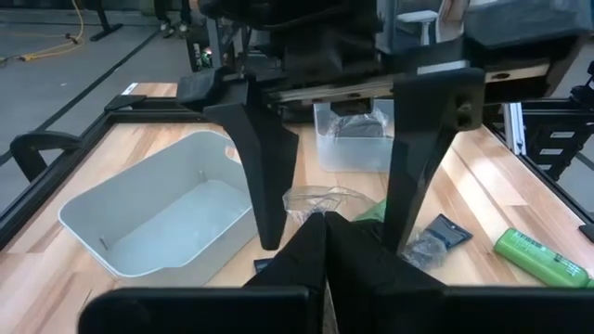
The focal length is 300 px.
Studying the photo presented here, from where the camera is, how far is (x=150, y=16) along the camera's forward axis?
155.01 inches

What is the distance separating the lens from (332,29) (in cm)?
13.0

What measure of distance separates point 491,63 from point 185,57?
363.0 cm

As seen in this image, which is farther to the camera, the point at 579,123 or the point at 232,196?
the point at 579,123

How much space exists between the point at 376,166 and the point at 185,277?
1.016ft

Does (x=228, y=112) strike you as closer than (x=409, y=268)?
No

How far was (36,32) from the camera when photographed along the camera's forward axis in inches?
150.33

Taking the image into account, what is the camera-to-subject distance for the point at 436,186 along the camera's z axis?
1.473ft

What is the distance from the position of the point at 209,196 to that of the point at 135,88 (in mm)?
437

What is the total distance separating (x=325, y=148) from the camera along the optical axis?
444 mm

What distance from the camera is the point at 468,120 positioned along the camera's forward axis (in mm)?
132

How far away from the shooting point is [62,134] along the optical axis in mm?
470

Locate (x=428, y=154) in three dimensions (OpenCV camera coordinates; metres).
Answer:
(0.050, -0.006, 0.116)

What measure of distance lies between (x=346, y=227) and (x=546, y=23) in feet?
0.295

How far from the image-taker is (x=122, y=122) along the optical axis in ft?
1.885

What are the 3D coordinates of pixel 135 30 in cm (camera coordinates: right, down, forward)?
(-220.2, -189.4, 403.1)

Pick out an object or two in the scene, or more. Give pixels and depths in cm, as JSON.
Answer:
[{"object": "pale grey bin", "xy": [159, 218], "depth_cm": 38.6}]

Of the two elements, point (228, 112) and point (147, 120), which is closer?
point (228, 112)
